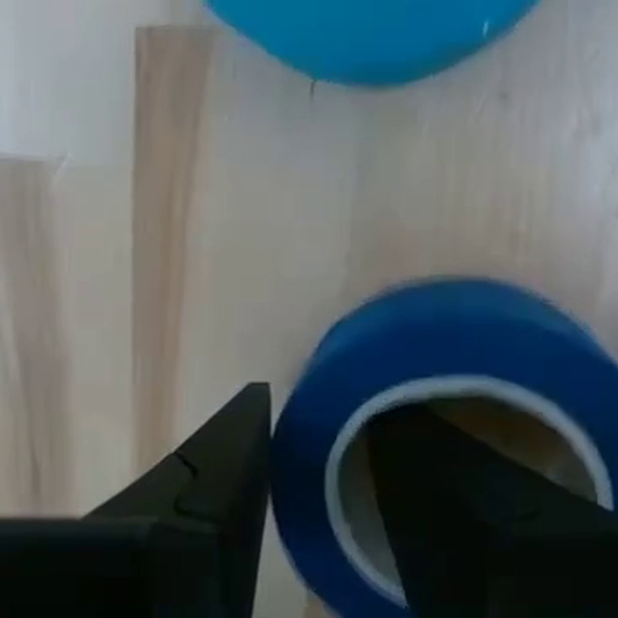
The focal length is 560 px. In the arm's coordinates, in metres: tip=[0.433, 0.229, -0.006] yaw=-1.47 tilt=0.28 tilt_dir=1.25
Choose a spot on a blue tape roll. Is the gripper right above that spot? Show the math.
Blue tape roll: at (445, 328)
Spot straight below the gripper: (323, 406)
Gap right in the image ~ 0.020 m
Gap up in the image ~ 0.022 m
Image right, in the arm's axes = (cos(yaw), sin(yaw)) = (cos(-1.47), sin(-1.47)) = (0.101, -0.995)
Image up, in the arm's axes = (-sin(yaw), cos(yaw)) = (0.995, 0.101)
Move = gap right * image right + gap up * image up = 0.020 * (0.101, -0.995) + 0.022 * (0.995, 0.101) = (0.024, -0.018) m
Target = tip + move = (0.433, 0.229) + (0.024, -0.018) = (0.457, 0.211) m
Distance to move = sqrt(0.024**2 + (-0.018)**2) = 0.030 m
Lined up (within 0.02 m)? 0.030 >= 0.02, so no
